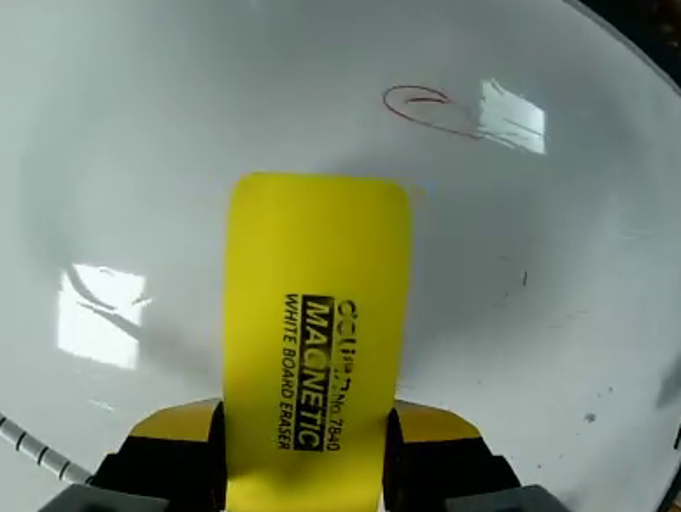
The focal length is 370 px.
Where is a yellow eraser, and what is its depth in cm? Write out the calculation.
Position in the image: (317, 244)
Endpoints: (225, 346), (398, 356)
Size in pixels = √((398 − 225)² + (356 − 346)²) = 173 px
Actual size ≈ 4.3 cm
Distance from the camera = focal length × actual size ÷ size in pixels = 370 × 4.3 ÷ 173 = 9.2 cm
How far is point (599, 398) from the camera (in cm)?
19.7
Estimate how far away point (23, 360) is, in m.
0.161
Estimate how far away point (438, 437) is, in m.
0.075
